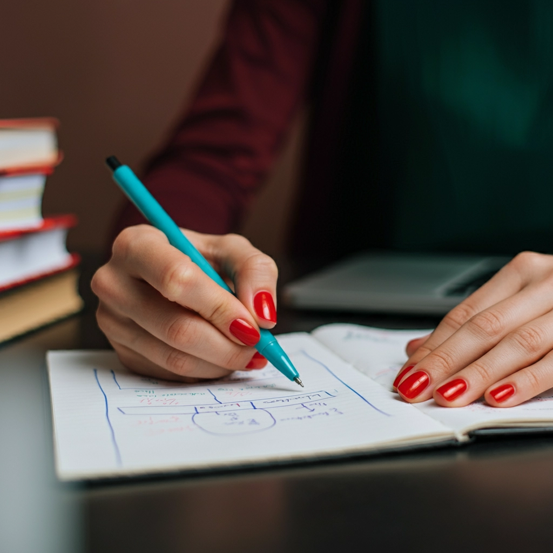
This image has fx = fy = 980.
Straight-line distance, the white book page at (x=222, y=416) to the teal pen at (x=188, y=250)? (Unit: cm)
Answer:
9.5 centimeters
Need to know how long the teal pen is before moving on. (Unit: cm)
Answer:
13.8 centimeters
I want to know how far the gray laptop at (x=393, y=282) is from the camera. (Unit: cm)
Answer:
61.0 centimeters
